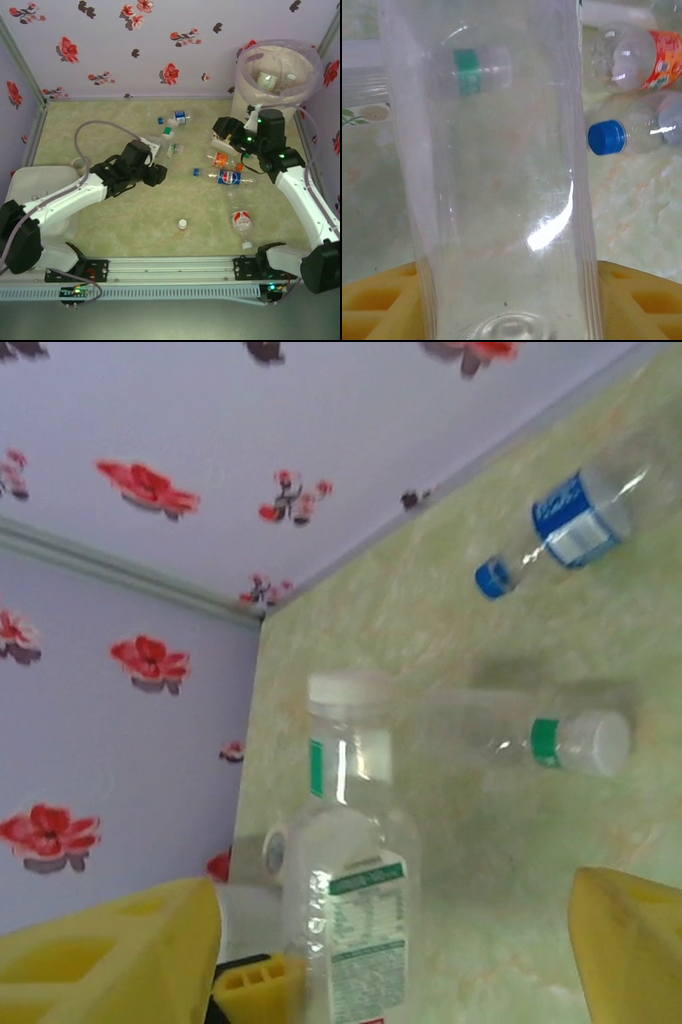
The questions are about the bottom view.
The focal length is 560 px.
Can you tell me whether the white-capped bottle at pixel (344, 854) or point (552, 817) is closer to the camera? the white-capped bottle at pixel (344, 854)
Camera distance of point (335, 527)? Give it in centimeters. around 71.0 centimeters
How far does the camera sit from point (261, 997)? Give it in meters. around 0.298 meters
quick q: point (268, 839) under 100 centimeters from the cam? yes
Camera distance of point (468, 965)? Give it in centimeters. around 40.4 centimeters
